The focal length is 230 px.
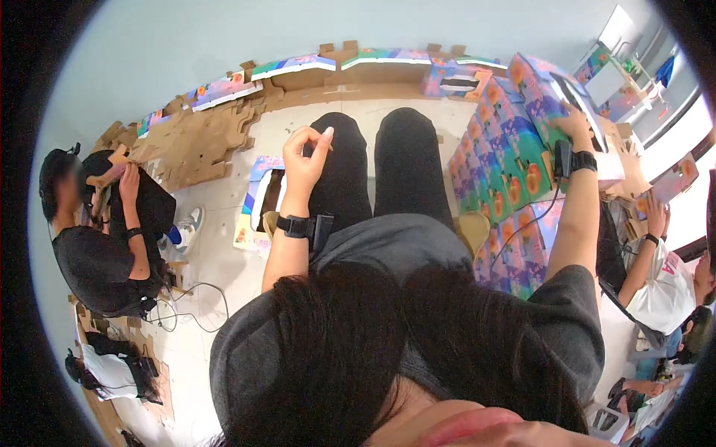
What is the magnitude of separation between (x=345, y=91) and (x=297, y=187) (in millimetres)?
1162

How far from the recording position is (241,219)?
2.482 ft

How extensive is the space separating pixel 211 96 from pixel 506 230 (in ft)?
5.808

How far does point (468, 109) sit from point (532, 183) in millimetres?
938

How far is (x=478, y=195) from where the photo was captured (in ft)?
2.663

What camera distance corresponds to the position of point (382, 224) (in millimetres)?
449

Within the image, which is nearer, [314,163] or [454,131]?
[314,163]

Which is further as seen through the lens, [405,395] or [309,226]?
[309,226]

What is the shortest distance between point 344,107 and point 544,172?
3.657ft

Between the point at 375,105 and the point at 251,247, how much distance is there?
1008mm

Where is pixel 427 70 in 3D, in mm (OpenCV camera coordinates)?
(283, -841, 1049)

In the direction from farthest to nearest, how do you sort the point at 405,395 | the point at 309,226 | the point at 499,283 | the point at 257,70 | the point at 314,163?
the point at 257,70 > the point at 499,283 > the point at 309,226 > the point at 314,163 > the point at 405,395

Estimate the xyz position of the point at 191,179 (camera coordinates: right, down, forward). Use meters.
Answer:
(-1.027, -0.230, 0.949)

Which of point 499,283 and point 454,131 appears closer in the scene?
point 499,283

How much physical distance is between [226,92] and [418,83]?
3.936 feet

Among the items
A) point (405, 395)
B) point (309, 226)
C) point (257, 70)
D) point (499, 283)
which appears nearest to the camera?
point (405, 395)

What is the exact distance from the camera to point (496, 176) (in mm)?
672

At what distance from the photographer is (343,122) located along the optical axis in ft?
1.518

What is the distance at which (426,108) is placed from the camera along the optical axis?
124.2cm

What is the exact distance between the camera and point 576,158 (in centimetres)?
28.3

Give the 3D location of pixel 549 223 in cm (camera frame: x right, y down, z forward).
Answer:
(45.6, 0.7, 47.5)

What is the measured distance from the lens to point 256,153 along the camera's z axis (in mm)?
1080

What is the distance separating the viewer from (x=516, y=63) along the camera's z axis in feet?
1.363
